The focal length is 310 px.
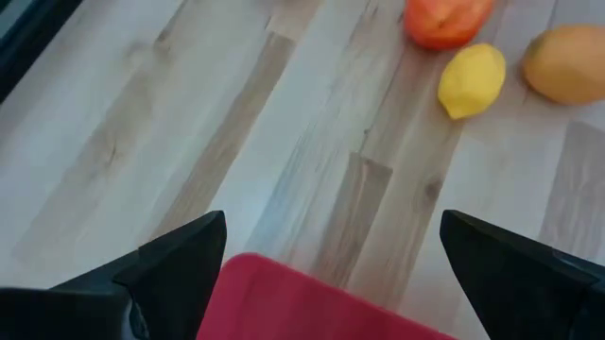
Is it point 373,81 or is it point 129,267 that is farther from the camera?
point 373,81

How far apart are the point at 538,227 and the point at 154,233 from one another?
326 millimetres

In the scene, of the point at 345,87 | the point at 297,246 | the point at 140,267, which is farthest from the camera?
the point at 345,87

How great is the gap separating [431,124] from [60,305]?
11.41 inches

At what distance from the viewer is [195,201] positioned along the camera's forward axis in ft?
0.869

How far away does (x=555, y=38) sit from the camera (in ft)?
0.836

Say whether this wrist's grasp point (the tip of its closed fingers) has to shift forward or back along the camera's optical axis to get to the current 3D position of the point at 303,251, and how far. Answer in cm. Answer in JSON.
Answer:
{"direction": "forward", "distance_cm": 14.4}

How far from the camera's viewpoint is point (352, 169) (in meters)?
0.271

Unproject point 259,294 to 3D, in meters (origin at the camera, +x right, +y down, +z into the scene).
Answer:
(-0.037, 0.097, 0.245)

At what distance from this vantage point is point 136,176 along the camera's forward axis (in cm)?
27.1

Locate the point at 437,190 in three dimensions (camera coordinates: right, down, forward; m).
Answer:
(0.115, 0.015, 0.266)

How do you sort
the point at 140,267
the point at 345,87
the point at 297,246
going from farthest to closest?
1. the point at 345,87
2. the point at 297,246
3. the point at 140,267

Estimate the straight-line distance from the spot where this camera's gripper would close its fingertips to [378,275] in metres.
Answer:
0.161

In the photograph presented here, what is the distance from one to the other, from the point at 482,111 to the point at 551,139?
6.5cm

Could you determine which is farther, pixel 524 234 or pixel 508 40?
pixel 508 40

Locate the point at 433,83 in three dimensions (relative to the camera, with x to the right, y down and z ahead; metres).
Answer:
(0.123, -0.086, 0.293)

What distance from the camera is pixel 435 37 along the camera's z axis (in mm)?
269

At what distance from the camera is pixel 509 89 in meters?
0.291

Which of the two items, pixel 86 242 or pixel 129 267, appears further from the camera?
pixel 86 242

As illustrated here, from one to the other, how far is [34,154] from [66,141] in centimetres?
3.0

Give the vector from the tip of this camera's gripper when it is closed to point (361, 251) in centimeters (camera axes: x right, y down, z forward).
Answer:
(3.6, 4.6, 14.4)

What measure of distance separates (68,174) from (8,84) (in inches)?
4.50

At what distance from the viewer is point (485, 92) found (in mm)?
249

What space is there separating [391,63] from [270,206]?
0.181 m

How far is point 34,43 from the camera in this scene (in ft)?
0.983

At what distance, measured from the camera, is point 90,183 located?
26.9 centimetres

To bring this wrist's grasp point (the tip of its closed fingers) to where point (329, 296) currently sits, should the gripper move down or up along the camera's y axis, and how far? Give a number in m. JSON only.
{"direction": "down", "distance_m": 0.079}
